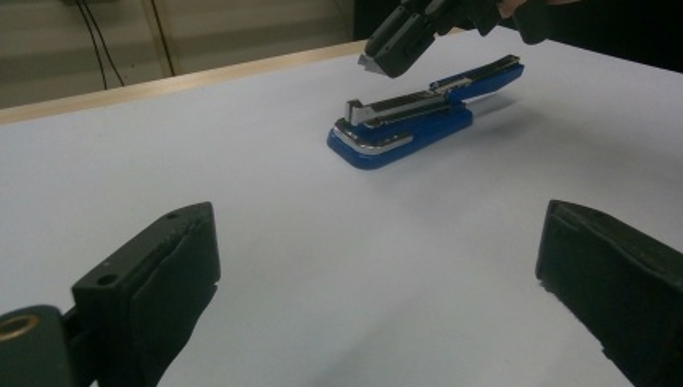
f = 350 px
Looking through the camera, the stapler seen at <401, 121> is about 10.9 in away.
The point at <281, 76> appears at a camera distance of 15.4 in.
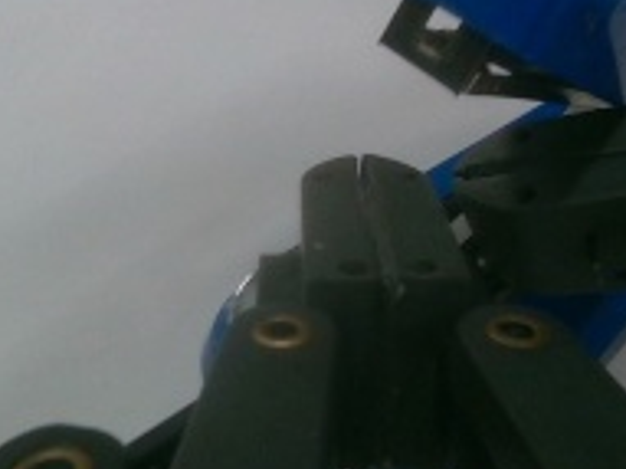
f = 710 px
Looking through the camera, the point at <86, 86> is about 7.6 in away.
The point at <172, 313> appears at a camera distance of 6.0 in.
